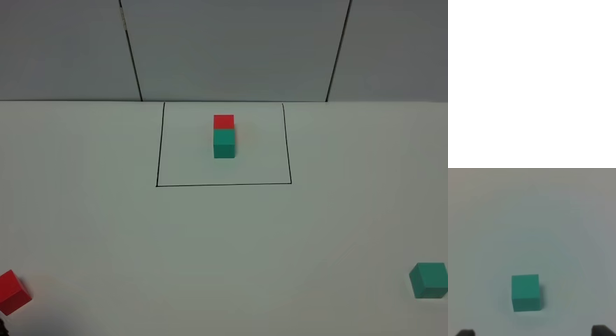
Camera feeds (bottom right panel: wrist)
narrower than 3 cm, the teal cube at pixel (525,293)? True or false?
False.
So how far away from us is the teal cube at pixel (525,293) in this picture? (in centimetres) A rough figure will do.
Approximately 34 cm.
